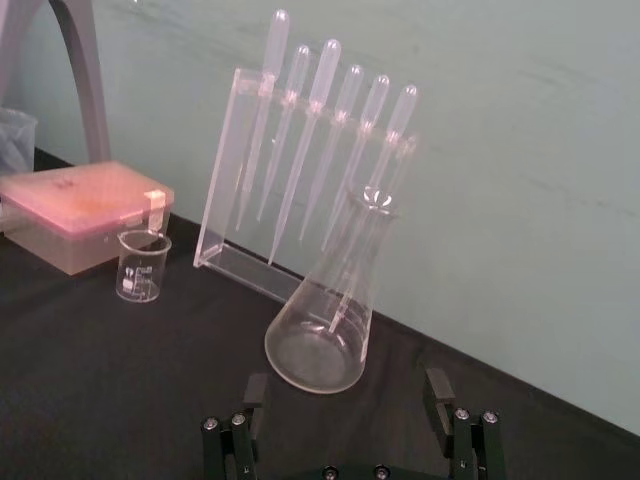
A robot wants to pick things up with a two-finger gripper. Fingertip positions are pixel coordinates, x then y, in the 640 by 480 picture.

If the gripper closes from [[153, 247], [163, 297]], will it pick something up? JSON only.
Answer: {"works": true}

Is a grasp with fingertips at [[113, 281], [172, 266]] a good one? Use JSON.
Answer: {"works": true}

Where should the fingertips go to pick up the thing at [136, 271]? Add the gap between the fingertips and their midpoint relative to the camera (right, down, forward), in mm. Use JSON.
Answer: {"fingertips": [[100, 267], [179, 274]], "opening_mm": 61, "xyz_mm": [-153, 21, 330]}

